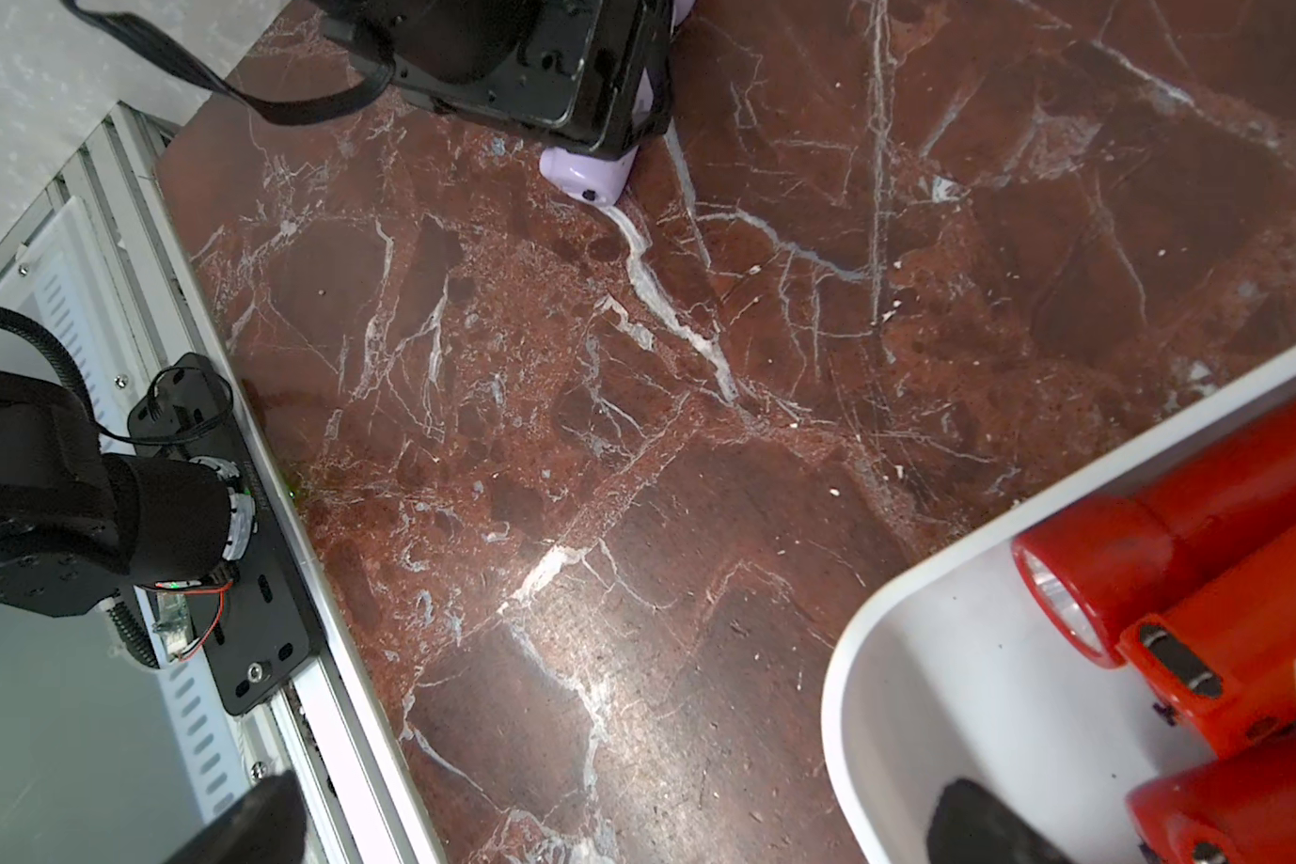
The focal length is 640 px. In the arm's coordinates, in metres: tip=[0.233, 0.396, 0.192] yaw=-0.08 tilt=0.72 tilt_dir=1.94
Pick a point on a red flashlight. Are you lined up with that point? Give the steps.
Red flashlight: at (1112, 558)
Spot straight below the gripper: (770, 652)
Error right in the image ≈ 0.106 m
Error up in the image ≈ 0.036 m
Image right, in the arm's axes = (cos(yaw), sin(yaw)) = (cos(-0.08), sin(-0.08)) = (0.997, -0.080)
Image up, in the arm's axes = (-sin(yaw), cos(yaw)) = (0.080, 0.997)
Move = error right × image right + error up × image up = 0.106 × (0.997, -0.080) + 0.036 × (0.080, 0.997) = (0.109, 0.027) m
Target = tip + move = (0.233, 0.396) + (0.109, 0.027) = (0.342, 0.423) m
Distance to move = √(0.109² + 0.027²) = 0.112 m
Lined up (within 0.02 m)? 0.112 ≥ 0.02, so no
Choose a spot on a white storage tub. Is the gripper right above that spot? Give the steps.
White storage tub: at (961, 687)
Spot straight below the gripper: (770, 652)
Error right in the image ≈ 0.069 m
Error up in the image ≈ -0.008 m
Image right, in the arm's axes = (cos(yaw), sin(yaw)) = (cos(-0.08), sin(-0.08)) = (0.997, -0.080)
Image up, in the arm's axes = (-sin(yaw), cos(yaw)) = (0.080, 0.997)
Move = error right × image right + error up × image up = 0.069 × (0.997, -0.080) + (-0.008) × (0.080, 0.997) = (0.068, -0.013) m
Target = tip + move = (0.233, 0.396) + (0.068, -0.013) = (0.301, 0.383) m
Distance to move = √(0.068² + (-0.013)²) = 0.069 m
Lined up (within 0.02 m)? 0.069 ≥ 0.02, so no
